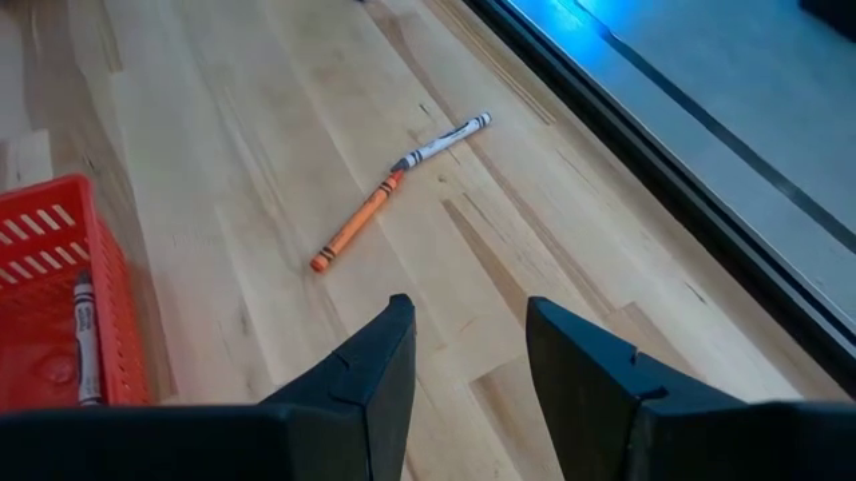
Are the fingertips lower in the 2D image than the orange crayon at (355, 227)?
yes
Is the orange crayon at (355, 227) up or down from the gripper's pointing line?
down
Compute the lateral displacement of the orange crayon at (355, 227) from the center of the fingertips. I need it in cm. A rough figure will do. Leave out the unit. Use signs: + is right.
-6
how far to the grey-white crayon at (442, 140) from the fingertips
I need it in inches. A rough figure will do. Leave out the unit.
9
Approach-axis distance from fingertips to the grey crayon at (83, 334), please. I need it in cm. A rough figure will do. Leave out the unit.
9
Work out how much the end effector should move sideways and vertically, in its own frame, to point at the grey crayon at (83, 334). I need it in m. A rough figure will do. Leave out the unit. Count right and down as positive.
(-0.19, 0.07)
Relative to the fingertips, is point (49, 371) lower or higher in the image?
lower
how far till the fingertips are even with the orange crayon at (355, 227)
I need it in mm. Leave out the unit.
161
